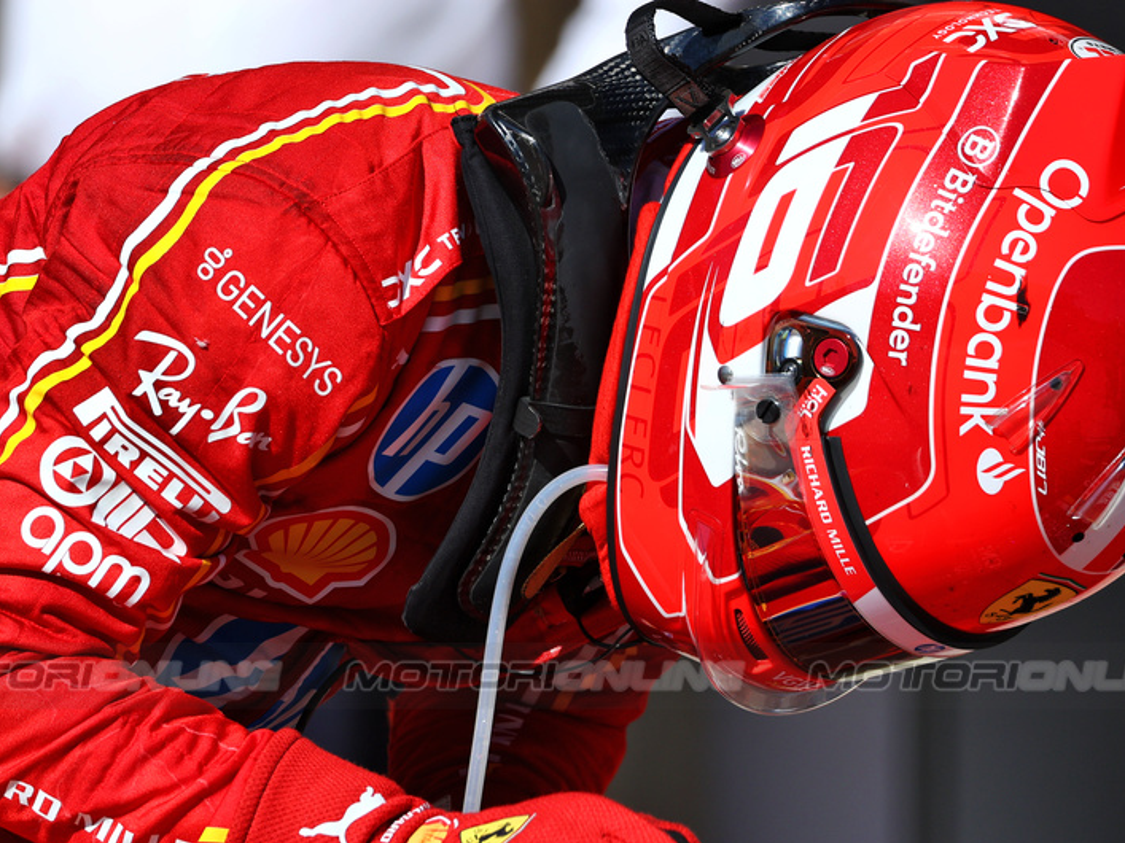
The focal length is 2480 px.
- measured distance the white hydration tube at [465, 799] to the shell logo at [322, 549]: 13.5 cm
